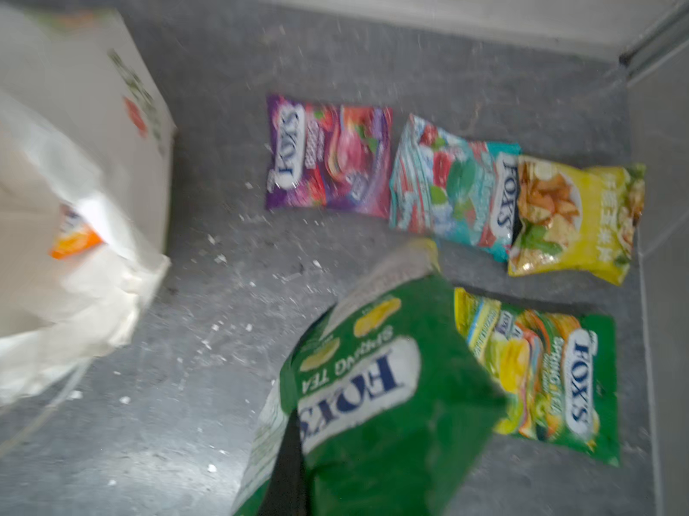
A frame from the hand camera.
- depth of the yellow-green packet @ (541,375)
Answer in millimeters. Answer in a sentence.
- The distance from the camera to the yellow-green packet @ (541,375) is 323 millimeters.
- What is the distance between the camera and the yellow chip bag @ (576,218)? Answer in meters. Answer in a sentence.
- In camera coordinates, the yellow chip bag @ (576,218) has a depth of 0.340 meters.
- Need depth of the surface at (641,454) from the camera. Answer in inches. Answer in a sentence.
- The estimated depth of the surface at (641,454) from the camera is 13.9 inches.
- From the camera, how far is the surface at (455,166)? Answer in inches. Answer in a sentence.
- From where the picture was taken, the surface at (455,166) is about 13.6 inches away.
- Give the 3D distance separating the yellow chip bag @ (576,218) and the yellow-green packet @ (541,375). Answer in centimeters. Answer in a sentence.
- The distance from the yellow chip bag @ (576,218) to the yellow-green packet @ (541,375) is 16.0 centimeters.
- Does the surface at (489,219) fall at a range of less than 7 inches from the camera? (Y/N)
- N
